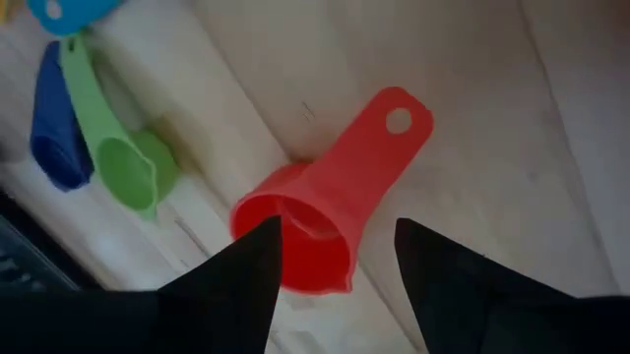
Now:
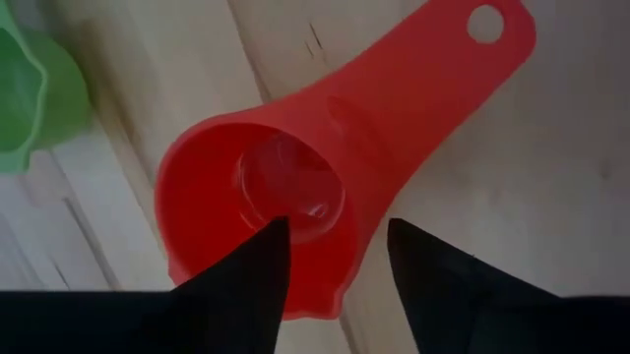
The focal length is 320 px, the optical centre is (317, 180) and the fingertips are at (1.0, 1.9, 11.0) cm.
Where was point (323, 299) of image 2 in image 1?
[339, 282]
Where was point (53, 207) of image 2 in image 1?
[171, 227]
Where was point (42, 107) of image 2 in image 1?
[156, 184]
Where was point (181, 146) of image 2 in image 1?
[238, 206]
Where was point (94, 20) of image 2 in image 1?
[166, 113]
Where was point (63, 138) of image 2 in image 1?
[168, 190]
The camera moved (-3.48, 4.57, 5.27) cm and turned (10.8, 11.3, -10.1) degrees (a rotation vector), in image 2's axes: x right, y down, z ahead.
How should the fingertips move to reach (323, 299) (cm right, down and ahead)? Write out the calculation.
In image 1: (339, 282)
Lens distortion: small
Corrected for the turn = (339, 282) rotated by (-10.8, -11.3, 10.1) degrees = (249, 352)
Shift in x = 249 - 323 = -74 px
Pixels from centre = 249 - 317 = -68 px
Depth = (focal length * move right - pixels from centre * move ahead) / shift = (320 * (-3.48) - (-68) * 5.27) / (-74) = (-1113.6 - (-358.36)) / (-74) = -755.24 / (-74) = 10.2 cm
Right of the camera = (x - centre x) * depth / focal length = (323 - 317) * 10.2 / 320 = 0.2 cm
Down from the camera = (y - centre y) * depth / focal length = (299 - 180) * 10.2 / 320 = 3.8 cm
Offset = (right, down, depth) - fingertips = (0.2, 3.8, 10.2) - (1.0, 1.9, 11.0) = (-0.8, 1.9, -0.8) cm
Between the fingers? maybe
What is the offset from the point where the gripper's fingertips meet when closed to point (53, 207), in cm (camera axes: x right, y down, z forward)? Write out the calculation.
In image 1: (171, 227)
Lens distortion: small
Corrected for the turn = (171, 227) rotated by (-10.8, -11.3, 10.1) degrees = (64, 264)
Shift in y = 264 - 207 = 57 px
Pixels from centre = 264 - 180 = 84 px
Depth = (focal length * move down - pixels from centre * move ahead) / shift = (320 * 4.57 - 84 * 5.27) / 57 = (1462.4 - 442.68) / 57 = 1019.72 / 57 = 17.9 cm
Right of the camera ≈ -15.0 cm
Down from the camera ≈ 1.6 cm
Offset = (right, down, depth) - fingertips = (-15.0, 1.6, 17.9) - (1.0, 1.9, 11.0) = (-16.0, -0.3, 6.9) cm
Between the fingers? no
